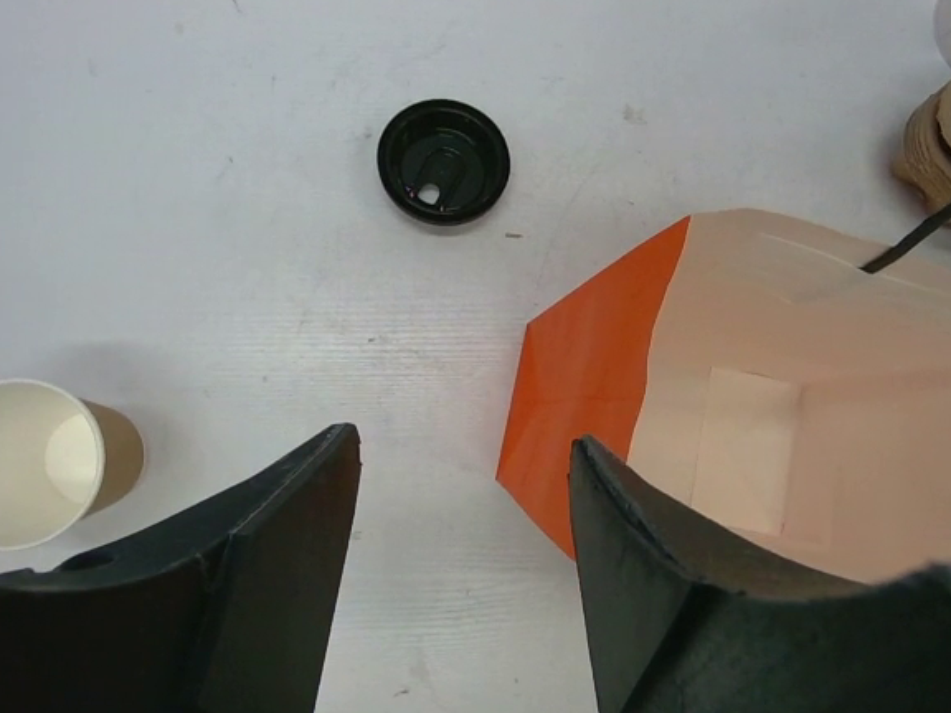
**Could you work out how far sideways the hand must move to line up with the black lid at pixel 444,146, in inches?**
1.1 in left

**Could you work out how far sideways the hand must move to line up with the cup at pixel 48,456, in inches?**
10.9 in left

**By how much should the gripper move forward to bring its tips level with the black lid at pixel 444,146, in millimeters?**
327 mm

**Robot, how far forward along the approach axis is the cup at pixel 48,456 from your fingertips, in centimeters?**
13.2 cm

